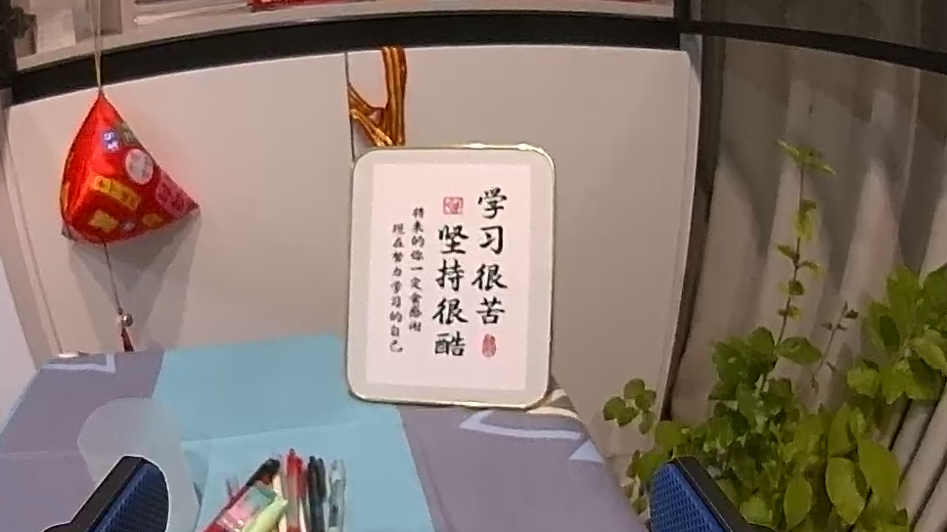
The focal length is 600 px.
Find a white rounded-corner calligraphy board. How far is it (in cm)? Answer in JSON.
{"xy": [451, 232], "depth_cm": 56.2}
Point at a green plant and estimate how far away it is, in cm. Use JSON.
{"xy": [793, 439], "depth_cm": 59.4}
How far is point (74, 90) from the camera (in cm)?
73.6
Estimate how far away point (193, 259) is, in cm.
86.1
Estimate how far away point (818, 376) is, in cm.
68.7
